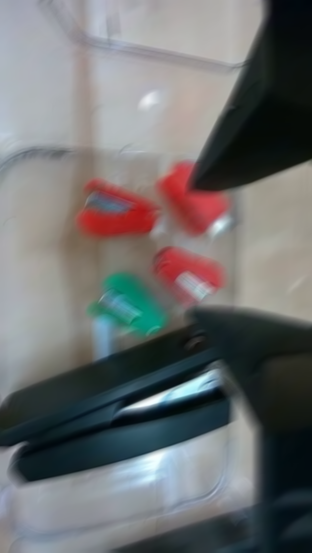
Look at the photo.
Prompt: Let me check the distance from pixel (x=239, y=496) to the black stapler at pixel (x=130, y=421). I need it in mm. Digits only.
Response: 132

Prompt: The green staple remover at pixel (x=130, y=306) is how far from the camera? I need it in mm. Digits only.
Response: 149

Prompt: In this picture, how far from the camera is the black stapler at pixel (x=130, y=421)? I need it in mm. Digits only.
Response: 143

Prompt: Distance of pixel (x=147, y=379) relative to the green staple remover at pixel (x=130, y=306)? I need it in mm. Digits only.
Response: 38

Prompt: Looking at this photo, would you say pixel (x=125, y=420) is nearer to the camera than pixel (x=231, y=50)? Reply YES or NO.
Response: YES

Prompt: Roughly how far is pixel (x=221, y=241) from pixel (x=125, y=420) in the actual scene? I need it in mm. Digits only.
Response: 119

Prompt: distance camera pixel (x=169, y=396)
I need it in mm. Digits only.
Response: 151

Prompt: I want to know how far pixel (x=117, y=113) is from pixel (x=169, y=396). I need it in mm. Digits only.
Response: 160

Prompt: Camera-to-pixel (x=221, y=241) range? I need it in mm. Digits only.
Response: 181

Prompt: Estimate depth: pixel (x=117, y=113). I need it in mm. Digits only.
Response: 156

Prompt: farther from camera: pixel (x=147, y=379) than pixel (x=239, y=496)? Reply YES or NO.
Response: NO

